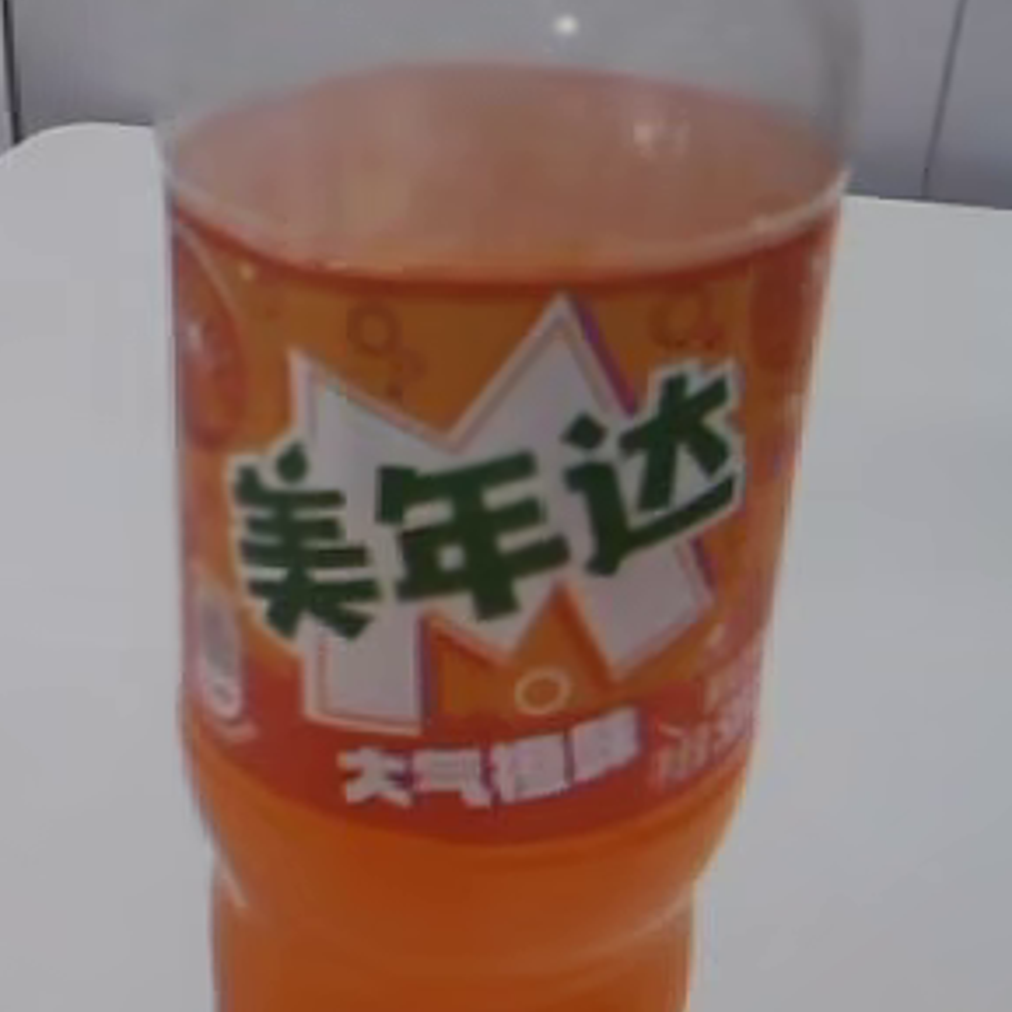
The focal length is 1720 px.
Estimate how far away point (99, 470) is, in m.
0.44
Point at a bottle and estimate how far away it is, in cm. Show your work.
Position in the image: (477, 943)
Opposite edges: (180, 709), (758, 709)
Apparent size = 758 - 180 = 578 px
Actual size ~ 5.7 cm
Distance from the camera = focal length * actual size / apparent size = 1720 * 5.7 / 578 = 17.0 cm
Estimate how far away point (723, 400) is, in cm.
14.1
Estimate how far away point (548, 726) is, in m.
0.15
